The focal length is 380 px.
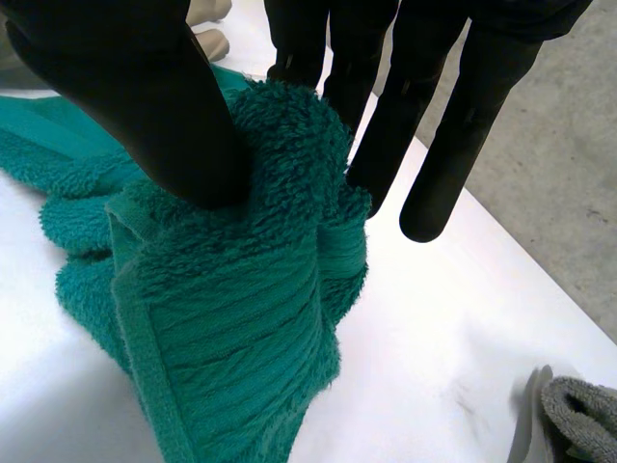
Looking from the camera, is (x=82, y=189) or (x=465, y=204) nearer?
(x=82, y=189)

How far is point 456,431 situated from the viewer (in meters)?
0.292

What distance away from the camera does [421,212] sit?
0.471ft

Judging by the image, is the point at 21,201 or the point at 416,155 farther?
the point at 416,155

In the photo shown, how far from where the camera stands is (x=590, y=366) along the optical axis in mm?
475

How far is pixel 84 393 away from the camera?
177 mm

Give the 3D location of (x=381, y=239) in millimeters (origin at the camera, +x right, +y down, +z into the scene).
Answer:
(80, 12, 400)

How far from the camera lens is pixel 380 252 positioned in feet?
1.262

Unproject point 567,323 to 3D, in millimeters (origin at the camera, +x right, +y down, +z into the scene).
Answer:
(362, 132, 520)

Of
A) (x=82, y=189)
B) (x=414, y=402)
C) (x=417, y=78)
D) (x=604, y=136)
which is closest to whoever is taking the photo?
(x=417, y=78)

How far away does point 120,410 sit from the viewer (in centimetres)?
17.9

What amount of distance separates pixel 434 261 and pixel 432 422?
188 mm

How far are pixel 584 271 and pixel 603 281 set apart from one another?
0.086 feet

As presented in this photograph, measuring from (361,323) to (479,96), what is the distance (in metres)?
0.218

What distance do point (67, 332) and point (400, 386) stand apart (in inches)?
8.98

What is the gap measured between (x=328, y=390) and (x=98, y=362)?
0.142m

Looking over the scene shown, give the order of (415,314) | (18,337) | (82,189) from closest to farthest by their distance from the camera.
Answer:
(18,337) → (82,189) → (415,314)

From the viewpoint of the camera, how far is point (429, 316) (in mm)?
361

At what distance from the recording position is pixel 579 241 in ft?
1.862

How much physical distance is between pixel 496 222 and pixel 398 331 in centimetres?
39.0

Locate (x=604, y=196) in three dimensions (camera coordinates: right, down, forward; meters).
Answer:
(0.425, -0.045, 0.533)

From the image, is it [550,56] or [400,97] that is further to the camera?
[550,56]

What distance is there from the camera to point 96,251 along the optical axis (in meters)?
0.199
